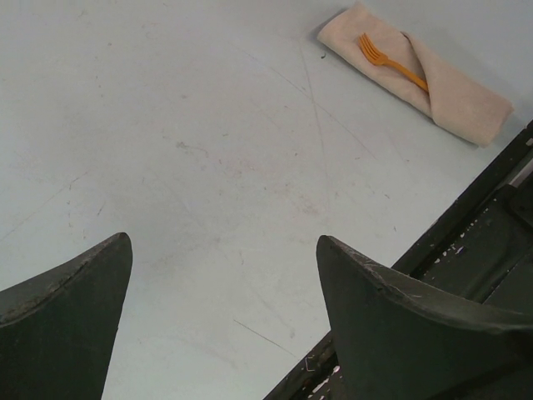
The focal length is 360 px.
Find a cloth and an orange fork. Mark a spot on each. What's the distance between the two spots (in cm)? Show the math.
Cloth: pixel (465, 107), depth ≈ 44.4 cm
Orange fork: pixel (378, 58), depth ≈ 47.2 cm
Offset across the image ≈ 12.1 cm
Depth offset = 47.2 - 44.4 = 2.8 cm
Straight-line distance = √(offset across the image² + depth offset²) = √(12.1² + 2.8²) = 12.4 cm
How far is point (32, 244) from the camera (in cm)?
38.8
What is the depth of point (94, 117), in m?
0.45
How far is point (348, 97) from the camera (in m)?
0.47
